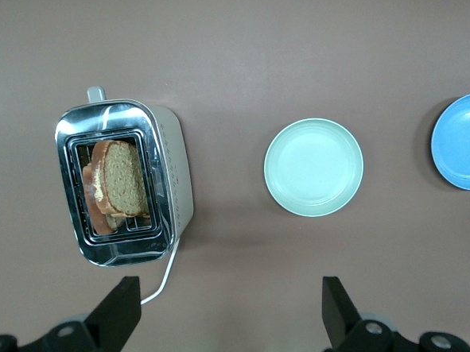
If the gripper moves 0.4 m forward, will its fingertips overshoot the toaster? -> yes
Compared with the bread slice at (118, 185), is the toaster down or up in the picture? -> down
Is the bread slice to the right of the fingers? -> no
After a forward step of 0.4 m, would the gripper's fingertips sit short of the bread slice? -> no
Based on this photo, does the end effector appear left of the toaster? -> no
